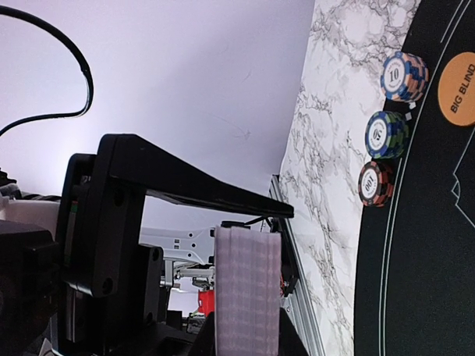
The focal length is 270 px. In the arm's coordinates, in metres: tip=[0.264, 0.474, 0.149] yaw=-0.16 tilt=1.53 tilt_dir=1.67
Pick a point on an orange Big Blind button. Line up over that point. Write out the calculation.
Orange Big Blind button: at (466, 85)
Where the gripper would land: (246, 321)
Offset right in the picture ≈ 0.091 m
Offset up in the picture ≈ 0.093 m
Picture right, in the arm's axes = (cos(yaw), sin(yaw)) = (cos(-0.16), sin(-0.16)) = (0.987, -0.159)
Picture up, in the arm's axes = (-sin(yaw), cos(yaw)) = (0.159, 0.987)
Move = offset right × picture right + offset up × picture up = 0.091 × (0.987, -0.159) + 0.093 × (0.159, 0.987) = (0.105, 0.077) m
Target = tip + move = (0.264, 0.474) + (0.105, 0.077) = (0.369, 0.551) m
Distance to move = √(0.105² + 0.077²) = 0.130 m
Lined up already (within 0.02 m)? 0.130 ≥ 0.02, so no
